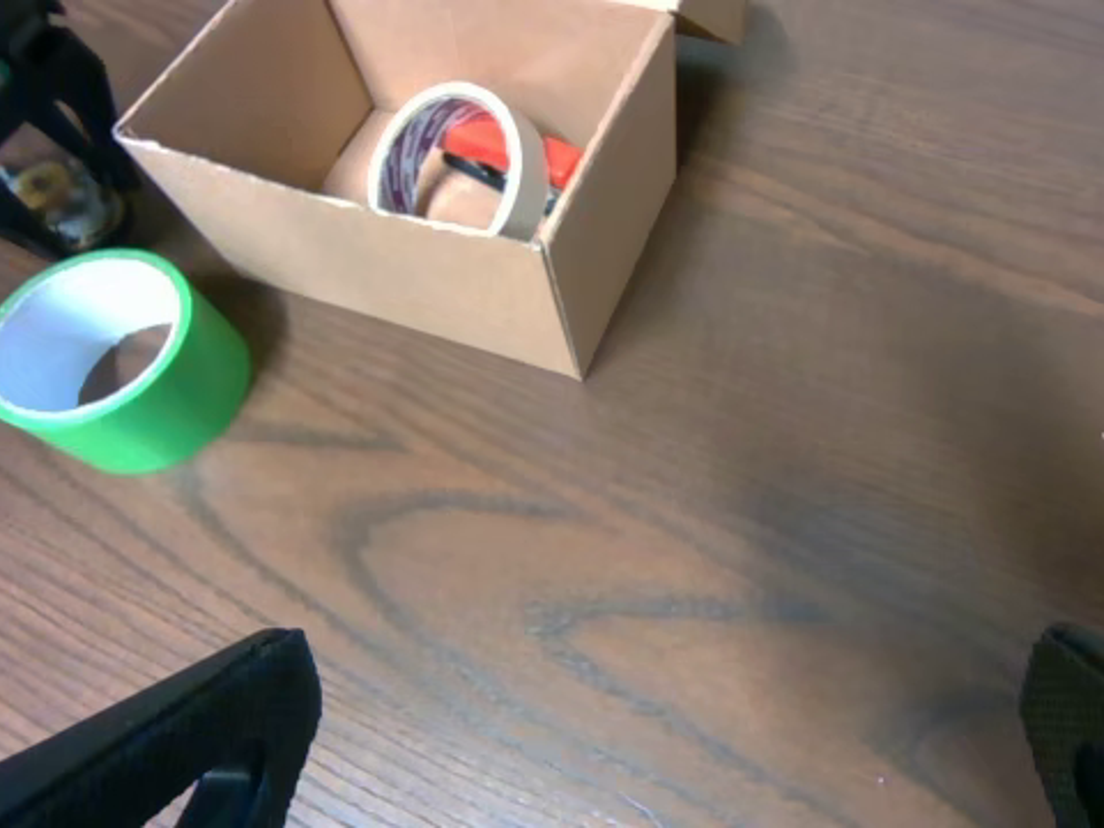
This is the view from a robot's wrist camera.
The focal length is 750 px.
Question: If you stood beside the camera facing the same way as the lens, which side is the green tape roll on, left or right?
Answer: Left.

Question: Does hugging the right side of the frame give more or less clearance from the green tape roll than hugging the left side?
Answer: More.

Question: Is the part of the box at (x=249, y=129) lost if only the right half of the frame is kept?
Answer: Yes.

